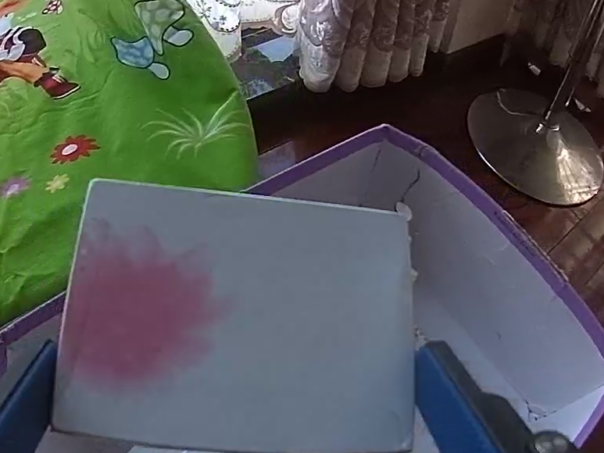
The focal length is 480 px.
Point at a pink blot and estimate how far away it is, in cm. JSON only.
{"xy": [144, 312], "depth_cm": 11.0}
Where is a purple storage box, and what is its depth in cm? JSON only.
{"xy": [577, 317], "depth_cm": 24.0}
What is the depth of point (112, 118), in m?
0.35
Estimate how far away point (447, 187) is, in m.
0.31
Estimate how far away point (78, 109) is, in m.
0.36
